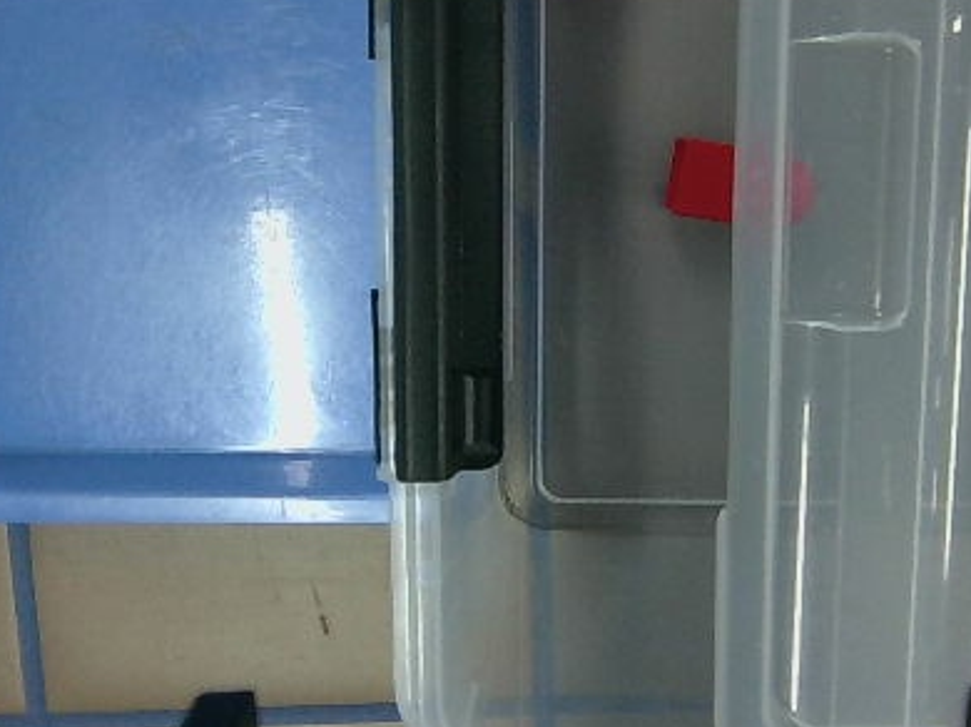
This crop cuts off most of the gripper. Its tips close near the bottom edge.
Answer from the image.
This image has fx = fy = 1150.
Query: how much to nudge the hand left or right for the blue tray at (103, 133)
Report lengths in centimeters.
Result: About 19.6 cm to the left, I think.
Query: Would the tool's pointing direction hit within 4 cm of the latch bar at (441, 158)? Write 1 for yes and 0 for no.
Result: 0
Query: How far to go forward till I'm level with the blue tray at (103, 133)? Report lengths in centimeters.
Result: Roughly 34.8 cm.
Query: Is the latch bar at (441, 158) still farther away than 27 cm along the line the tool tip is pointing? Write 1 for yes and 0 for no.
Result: 0
